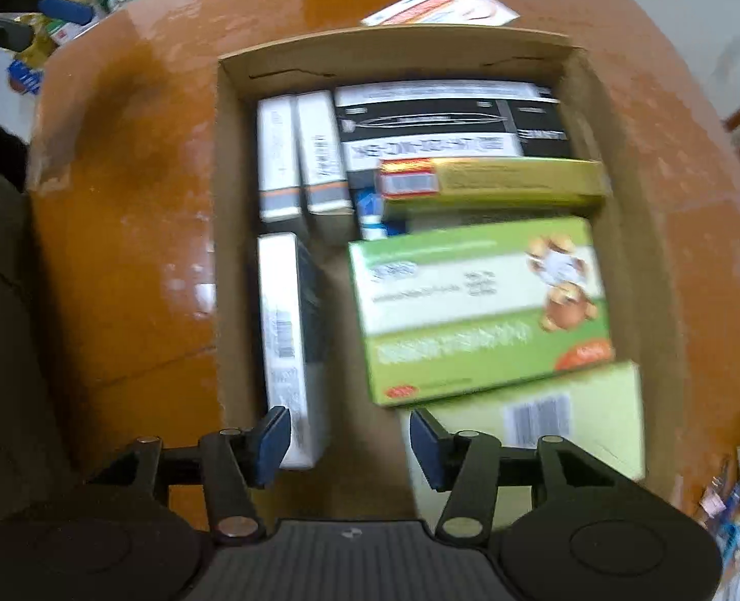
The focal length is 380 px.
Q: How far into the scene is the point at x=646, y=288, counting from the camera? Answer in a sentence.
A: Looking through the camera, the point at x=646, y=288 is about 17.5 centimetres away.
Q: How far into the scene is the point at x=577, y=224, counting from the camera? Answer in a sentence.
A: Looking through the camera, the point at x=577, y=224 is about 21.7 centimetres away.
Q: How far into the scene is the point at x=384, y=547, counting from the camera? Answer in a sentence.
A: Looking through the camera, the point at x=384, y=547 is about 4.9 centimetres away.
